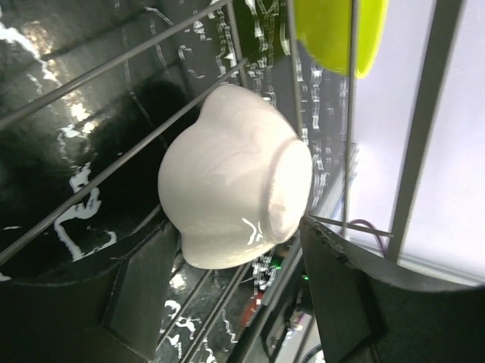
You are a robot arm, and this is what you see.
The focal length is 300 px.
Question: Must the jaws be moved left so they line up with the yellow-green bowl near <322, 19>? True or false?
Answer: false

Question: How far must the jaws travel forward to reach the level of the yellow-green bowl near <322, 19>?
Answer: That'd be 14.0 cm.

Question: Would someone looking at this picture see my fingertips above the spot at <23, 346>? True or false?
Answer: True.

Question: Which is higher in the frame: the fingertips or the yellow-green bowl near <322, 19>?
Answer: The yellow-green bowl near <322, 19> is higher in the frame.

